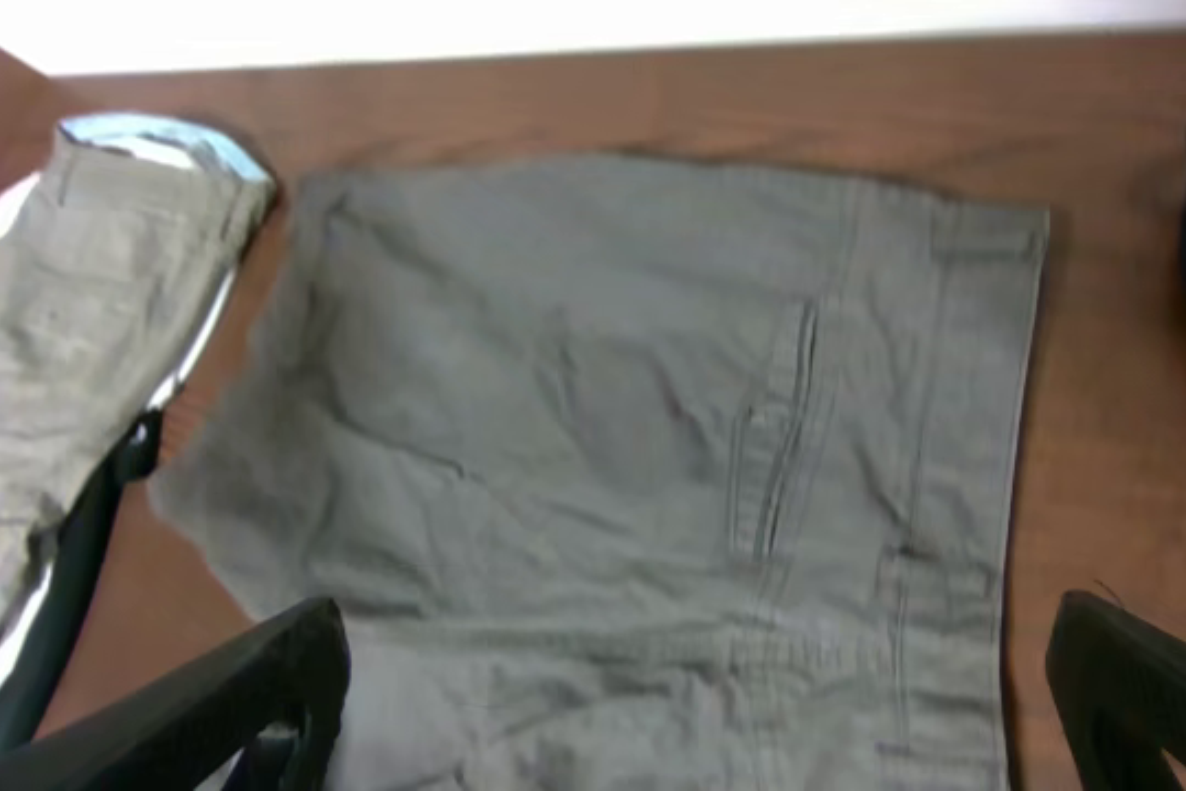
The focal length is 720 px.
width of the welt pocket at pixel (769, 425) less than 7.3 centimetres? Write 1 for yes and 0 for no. 1
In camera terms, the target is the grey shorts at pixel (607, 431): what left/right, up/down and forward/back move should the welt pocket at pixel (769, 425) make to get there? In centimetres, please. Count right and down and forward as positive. -8.6, 0.5, 3.1
